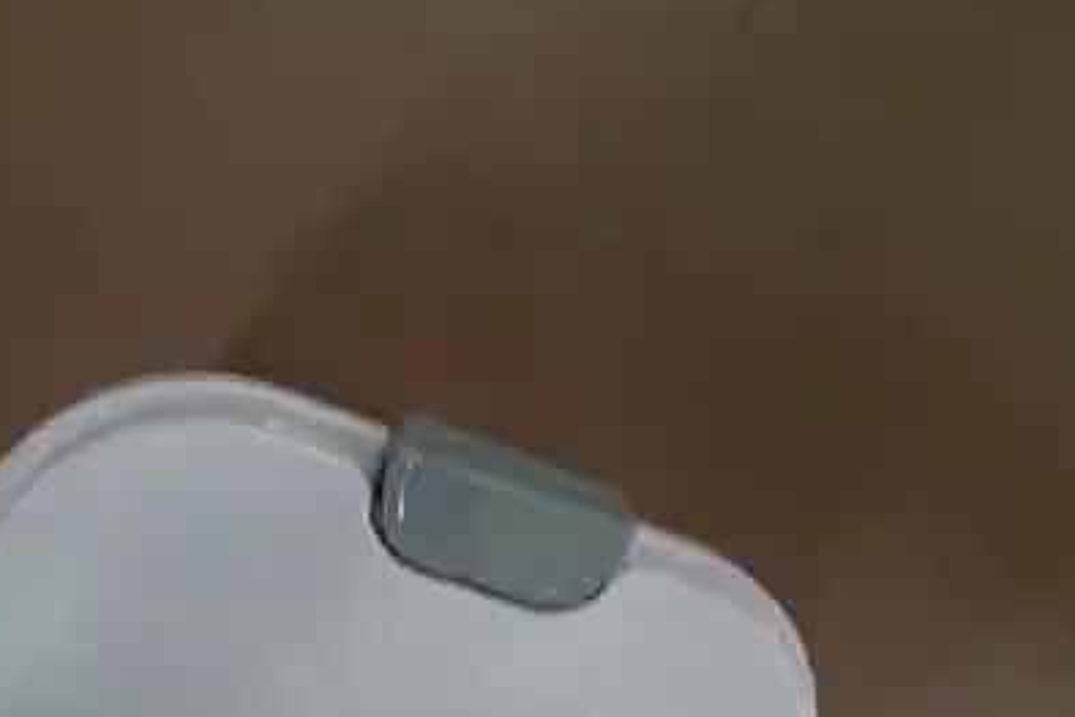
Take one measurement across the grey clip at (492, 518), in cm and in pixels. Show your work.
Real span ≈ 6.7 cm
Endpoints: (375, 479), (624, 562)
Span in the image = sqrt((624 - 375)^2 + (562 - 479)^2) = 262 px
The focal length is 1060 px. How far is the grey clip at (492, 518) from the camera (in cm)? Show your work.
Depth = focal length * real span / span in the image = 1060 * 6.7 / 262 = 27.1 cm
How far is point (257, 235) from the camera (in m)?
0.365
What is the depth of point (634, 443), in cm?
41.8
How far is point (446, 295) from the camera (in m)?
0.386
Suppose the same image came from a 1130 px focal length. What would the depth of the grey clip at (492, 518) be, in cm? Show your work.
Depth = focal length * real span / span in the image = 1130 * 6.7 / 262 = 28.9 cm
